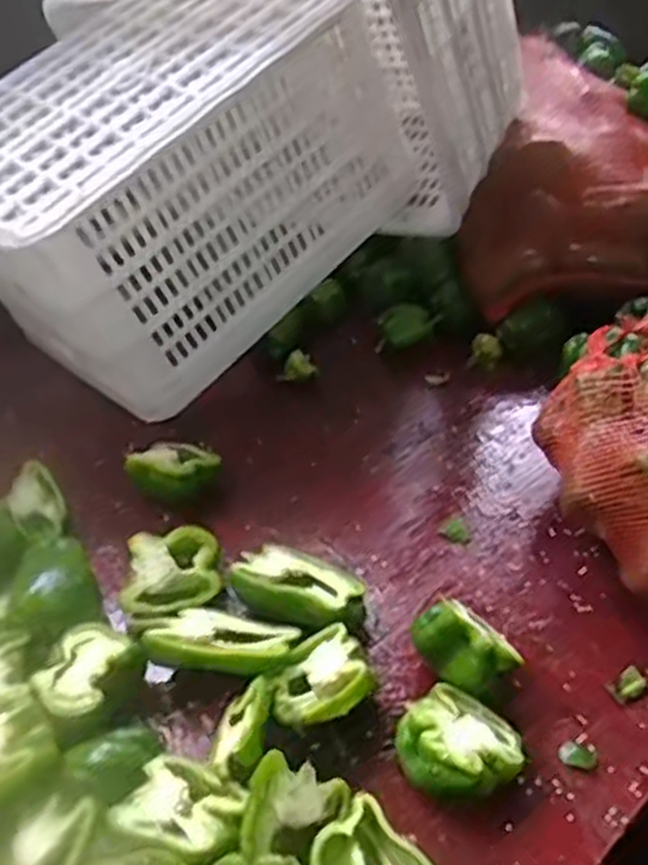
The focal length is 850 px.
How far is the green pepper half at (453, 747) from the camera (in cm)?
66.2
